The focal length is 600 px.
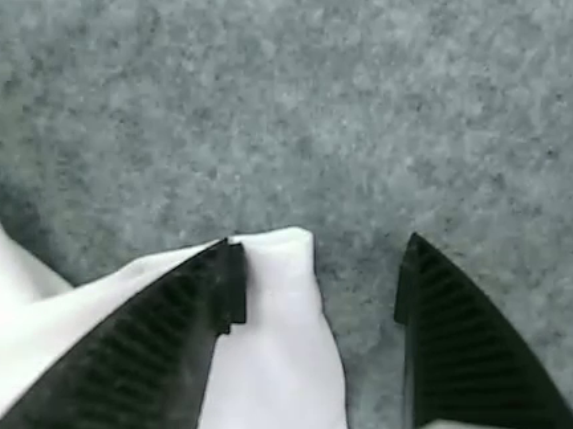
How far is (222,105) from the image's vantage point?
117mm

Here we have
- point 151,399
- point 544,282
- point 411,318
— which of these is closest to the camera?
point 151,399

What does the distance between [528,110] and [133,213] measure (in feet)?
0.270

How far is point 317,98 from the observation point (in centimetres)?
11.8

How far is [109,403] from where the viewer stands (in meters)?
0.086

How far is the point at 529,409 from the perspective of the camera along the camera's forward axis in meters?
0.086

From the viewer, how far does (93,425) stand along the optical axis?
3.21 inches

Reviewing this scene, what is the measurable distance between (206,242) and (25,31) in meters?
0.053

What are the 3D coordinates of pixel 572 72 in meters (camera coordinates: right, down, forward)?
(0.057, -0.029, 0.120)

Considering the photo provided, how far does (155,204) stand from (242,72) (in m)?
0.032

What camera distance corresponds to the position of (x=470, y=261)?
12.9cm

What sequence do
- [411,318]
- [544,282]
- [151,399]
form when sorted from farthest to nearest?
1. [544,282]
2. [411,318]
3. [151,399]

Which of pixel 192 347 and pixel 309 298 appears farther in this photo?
pixel 309 298

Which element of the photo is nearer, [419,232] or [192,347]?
[192,347]

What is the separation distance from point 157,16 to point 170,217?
0.039 m

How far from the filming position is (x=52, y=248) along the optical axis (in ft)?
0.399

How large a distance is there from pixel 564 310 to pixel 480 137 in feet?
0.144

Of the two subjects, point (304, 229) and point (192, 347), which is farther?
point (304, 229)

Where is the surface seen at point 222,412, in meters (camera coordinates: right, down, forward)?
(-0.014, 0.043, 0.134)

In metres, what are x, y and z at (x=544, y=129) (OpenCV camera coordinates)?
(0.052, -0.017, 0.123)

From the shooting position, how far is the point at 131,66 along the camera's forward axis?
114 mm

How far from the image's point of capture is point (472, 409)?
0.283 ft

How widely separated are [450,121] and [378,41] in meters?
0.022
